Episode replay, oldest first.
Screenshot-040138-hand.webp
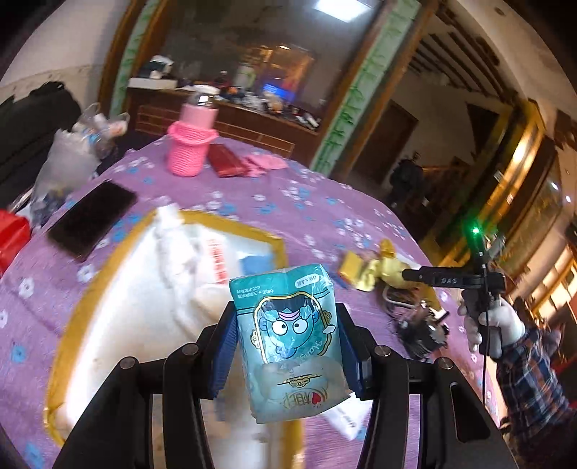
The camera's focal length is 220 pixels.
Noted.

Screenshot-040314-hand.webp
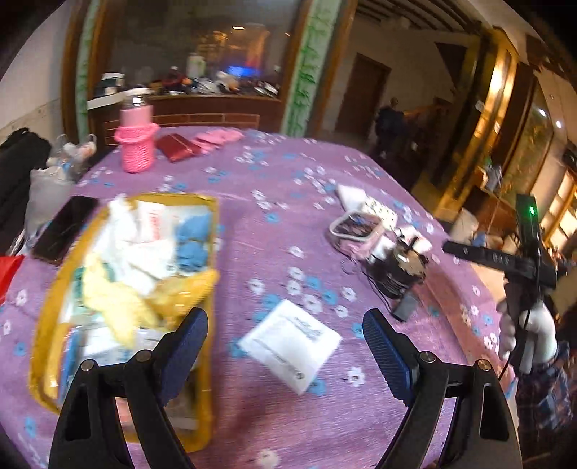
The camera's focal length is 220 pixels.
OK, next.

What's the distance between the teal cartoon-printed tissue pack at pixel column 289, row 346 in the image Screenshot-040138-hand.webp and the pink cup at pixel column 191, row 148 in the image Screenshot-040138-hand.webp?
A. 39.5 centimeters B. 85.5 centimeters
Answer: A
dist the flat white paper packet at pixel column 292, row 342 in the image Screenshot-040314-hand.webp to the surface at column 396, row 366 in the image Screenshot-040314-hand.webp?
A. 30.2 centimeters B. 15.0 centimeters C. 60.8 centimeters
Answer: B
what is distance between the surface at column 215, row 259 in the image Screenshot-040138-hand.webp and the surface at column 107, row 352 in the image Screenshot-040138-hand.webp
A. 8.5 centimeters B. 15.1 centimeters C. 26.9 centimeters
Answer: B
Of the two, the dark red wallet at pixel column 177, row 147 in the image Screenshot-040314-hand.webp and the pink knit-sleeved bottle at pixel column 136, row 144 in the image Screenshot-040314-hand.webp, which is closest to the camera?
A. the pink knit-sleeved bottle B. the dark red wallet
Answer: A
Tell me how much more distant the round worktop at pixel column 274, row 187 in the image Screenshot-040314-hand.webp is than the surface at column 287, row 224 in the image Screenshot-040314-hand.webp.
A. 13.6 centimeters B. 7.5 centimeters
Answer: B
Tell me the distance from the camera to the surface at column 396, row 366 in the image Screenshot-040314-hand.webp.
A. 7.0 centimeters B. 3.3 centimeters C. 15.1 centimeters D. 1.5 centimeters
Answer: A
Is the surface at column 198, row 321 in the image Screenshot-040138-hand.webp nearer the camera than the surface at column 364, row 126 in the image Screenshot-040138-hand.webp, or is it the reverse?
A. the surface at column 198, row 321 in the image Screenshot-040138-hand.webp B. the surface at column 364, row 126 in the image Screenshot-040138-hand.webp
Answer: A
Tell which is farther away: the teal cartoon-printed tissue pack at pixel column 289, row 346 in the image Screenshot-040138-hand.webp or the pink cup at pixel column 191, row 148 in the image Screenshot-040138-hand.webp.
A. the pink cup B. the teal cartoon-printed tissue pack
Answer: A
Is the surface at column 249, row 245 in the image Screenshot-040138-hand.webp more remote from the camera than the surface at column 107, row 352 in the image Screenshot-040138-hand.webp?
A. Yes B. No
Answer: A
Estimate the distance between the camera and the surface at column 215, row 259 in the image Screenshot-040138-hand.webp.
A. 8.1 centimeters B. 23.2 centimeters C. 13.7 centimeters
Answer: B
